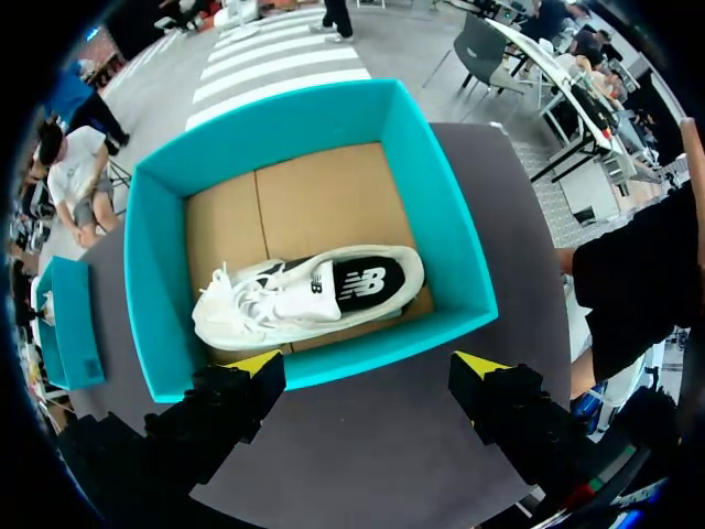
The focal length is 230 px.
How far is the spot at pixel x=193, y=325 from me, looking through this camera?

around 10.4 in

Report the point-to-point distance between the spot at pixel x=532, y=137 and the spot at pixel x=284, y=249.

around 89.7 in

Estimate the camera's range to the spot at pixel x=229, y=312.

around 8.5 in

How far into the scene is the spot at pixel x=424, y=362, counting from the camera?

around 12.4 in

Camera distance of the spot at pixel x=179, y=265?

around 10.3 in

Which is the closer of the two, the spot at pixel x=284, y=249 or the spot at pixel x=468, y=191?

the spot at pixel x=284, y=249

